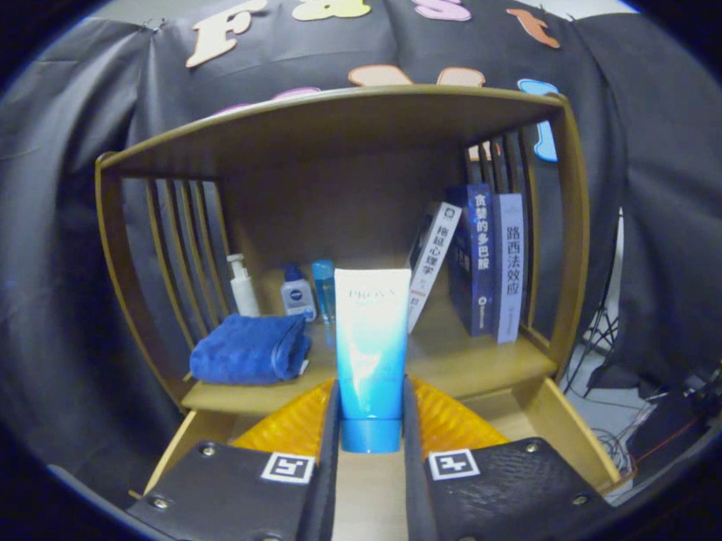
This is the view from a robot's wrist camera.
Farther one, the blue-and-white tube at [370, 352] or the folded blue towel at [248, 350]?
the folded blue towel
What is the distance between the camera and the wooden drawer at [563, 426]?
23.7 cm
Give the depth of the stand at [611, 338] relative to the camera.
87.2 cm
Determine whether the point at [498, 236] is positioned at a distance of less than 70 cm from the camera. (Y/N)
Y
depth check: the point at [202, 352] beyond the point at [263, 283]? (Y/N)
N
